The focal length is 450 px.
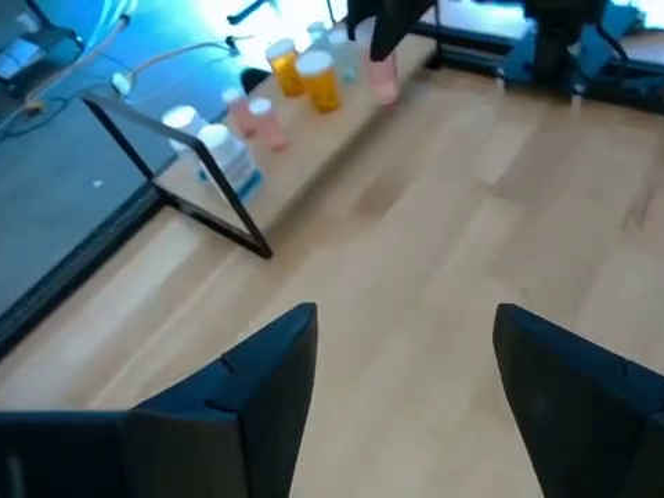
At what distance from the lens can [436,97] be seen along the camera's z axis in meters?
0.64

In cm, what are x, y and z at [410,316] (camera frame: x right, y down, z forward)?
(8.0, 6.8, 45.0)

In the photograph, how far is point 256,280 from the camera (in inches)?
20.72

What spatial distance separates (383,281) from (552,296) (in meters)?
0.17

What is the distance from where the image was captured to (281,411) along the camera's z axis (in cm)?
7.9

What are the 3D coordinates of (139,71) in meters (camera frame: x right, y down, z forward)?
(-1.110, -1.027, 2.664)

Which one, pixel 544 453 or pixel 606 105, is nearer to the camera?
pixel 544 453

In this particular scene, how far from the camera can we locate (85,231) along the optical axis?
1981mm

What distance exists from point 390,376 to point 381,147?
320 millimetres

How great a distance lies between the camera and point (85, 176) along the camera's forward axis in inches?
87.28

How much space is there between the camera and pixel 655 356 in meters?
0.37

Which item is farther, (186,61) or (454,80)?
(186,61)

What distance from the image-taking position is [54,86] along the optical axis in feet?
9.37

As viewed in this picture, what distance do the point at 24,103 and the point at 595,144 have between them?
3.23 meters

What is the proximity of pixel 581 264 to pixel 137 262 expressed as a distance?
524mm

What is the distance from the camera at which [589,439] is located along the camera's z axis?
0.210 ft

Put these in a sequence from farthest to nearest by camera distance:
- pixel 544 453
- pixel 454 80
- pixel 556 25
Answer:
pixel 454 80
pixel 556 25
pixel 544 453

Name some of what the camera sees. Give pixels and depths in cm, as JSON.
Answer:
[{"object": "pink bottles", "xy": [257, 121], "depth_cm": 55.0}]
